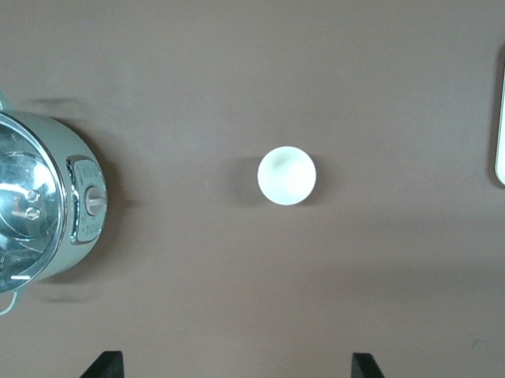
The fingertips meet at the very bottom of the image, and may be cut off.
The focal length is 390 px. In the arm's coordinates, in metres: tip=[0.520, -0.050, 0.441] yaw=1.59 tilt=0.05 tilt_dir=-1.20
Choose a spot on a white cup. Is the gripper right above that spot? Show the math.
White cup: at (285, 171)
Going straight down, the gripper lands at: (268, 237)
Error right in the image ≈ 0.028 m
Error up in the image ≈ 0.099 m
Image right, in the arm's axes = (cos(yaw), sin(yaw)) = (cos(1.59), sin(1.59)) = (-0.019, 1.000)
Image up, in the arm's axes = (-sin(yaw), cos(yaw)) = (-1.000, -0.019)
Move = error right * image right + error up * image up = 0.028 * (-0.019, 1.000) + 0.099 * (-1.000, -0.019) = (-0.100, 0.026) m
Target = tip + move = (0.520, -0.050) + (-0.100, 0.026) = (0.420, -0.024) m
Distance to move = sqrt((-0.100)^2 + 0.026^2) = 0.103 m
Lined up (within 0.02 m)? 0.103 >= 0.02, so no
